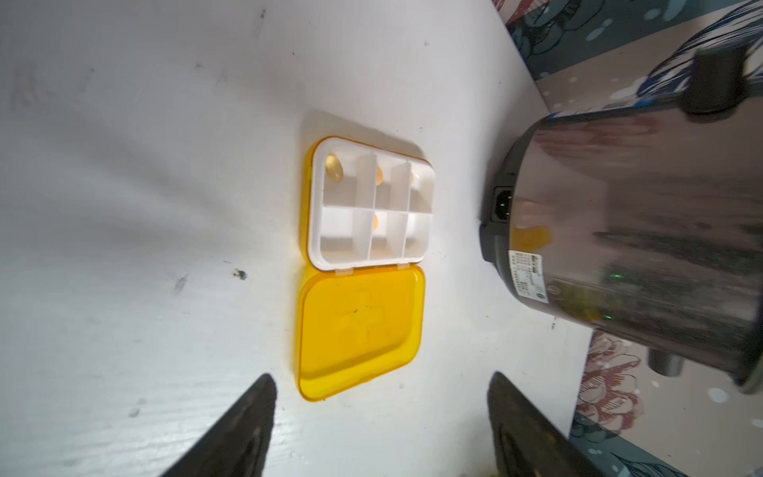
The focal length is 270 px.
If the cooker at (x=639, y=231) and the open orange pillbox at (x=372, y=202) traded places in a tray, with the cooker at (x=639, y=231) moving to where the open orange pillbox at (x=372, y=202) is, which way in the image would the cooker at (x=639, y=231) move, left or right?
Left
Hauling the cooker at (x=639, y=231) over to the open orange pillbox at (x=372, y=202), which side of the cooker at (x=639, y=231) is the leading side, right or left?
Left
